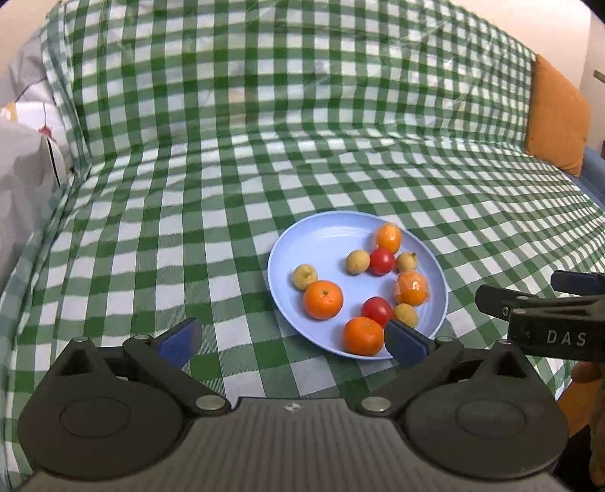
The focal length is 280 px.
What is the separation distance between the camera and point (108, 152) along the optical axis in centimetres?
46.5

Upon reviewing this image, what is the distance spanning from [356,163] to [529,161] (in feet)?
2.431

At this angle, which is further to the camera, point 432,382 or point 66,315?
point 66,315

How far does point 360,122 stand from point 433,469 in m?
0.684

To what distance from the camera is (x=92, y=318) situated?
243 millimetres

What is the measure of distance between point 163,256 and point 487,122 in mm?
947

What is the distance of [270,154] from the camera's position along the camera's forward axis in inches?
19.45

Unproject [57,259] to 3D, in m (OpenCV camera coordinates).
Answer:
(-0.324, 0.009, 0.282)

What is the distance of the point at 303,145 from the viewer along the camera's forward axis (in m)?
0.519

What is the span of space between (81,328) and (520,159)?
113.7 cm

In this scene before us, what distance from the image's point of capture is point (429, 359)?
77mm

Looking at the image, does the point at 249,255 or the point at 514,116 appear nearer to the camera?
the point at 249,255

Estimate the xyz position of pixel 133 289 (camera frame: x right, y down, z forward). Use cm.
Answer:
(-18.3, 4.1, 27.9)

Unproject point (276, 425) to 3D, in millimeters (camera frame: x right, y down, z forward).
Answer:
(-4, 37, 53)

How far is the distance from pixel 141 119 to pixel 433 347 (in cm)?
59.6

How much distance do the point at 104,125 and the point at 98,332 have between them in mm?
430

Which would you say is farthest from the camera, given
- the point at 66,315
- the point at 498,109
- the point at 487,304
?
the point at 498,109

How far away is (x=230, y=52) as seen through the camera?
0.434 meters

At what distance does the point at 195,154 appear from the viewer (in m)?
0.483

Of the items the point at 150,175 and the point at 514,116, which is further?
the point at 514,116

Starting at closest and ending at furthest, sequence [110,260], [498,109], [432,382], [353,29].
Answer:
[432,382]
[110,260]
[353,29]
[498,109]

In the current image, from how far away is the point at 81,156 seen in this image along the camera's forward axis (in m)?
0.402

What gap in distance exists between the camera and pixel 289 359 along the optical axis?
24.2 centimetres
